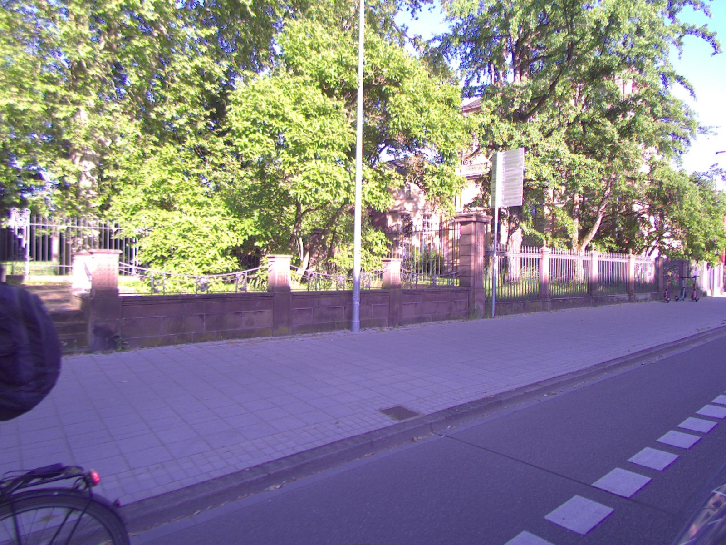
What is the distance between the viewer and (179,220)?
1078cm

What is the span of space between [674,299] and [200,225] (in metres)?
21.1

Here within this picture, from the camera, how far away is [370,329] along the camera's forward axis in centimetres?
950

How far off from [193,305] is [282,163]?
2.95m

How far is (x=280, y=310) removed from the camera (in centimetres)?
859

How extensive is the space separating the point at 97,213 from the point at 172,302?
14711mm

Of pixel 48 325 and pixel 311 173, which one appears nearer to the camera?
pixel 48 325

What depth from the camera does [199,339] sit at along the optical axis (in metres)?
7.67

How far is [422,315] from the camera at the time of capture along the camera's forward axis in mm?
11140

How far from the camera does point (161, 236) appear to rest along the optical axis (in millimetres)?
10800

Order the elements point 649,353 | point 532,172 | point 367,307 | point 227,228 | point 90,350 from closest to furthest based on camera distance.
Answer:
point 90,350, point 649,353, point 367,307, point 227,228, point 532,172

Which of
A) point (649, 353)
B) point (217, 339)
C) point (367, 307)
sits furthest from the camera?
point (367, 307)

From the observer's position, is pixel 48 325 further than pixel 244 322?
No

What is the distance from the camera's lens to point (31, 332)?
22.3 feet

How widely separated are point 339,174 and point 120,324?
14.7 ft

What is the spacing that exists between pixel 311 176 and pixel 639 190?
72.2 feet

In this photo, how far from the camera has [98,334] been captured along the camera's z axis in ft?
22.0

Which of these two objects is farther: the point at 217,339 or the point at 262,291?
the point at 262,291

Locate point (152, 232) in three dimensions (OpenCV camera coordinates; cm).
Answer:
(-462, -84, 989)

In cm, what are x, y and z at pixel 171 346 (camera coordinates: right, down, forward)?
(-304, 113, 718)

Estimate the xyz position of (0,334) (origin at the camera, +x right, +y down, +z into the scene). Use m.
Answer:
(-5.26, 0.87, 6.57)

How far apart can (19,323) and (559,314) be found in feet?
43.0

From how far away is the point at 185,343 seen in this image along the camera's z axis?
7441 mm
